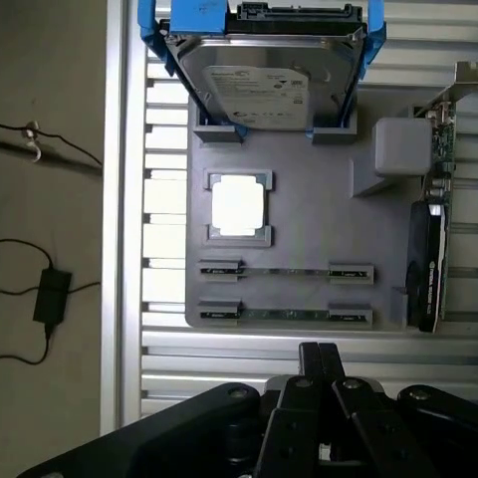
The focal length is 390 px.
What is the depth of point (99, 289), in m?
1.22
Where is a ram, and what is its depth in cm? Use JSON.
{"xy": [286, 315], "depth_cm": 34.0}
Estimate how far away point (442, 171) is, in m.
0.26
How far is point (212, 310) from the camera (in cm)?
32.1
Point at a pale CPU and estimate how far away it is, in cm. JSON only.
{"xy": [239, 206], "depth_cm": 32.5}
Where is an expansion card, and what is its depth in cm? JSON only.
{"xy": [429, 255], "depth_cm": 26.5}
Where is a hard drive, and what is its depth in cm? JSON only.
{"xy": [264, 71], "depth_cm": 21.8}
